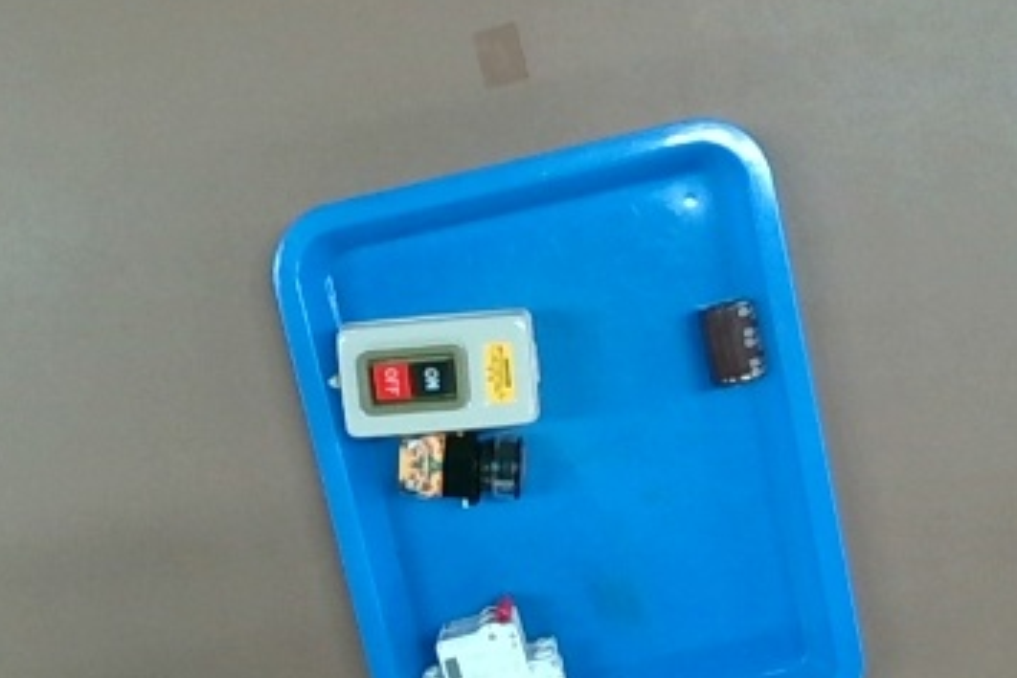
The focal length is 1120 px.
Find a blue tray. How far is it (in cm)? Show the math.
Position in the image: (673, 535)
Edge pixels: (330, 519), (815, 409)
Span in pixels = √((815 − 330)² + (519 − 409)²) = 497 px
Real span ≈ 26.1 cm
Distance from the camera = focal length × real span / span in pixels = 1120 × 26.1 / 497 = 58.8 cm
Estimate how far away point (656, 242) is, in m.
0.60
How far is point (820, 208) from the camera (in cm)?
59.4
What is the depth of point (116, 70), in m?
0.59
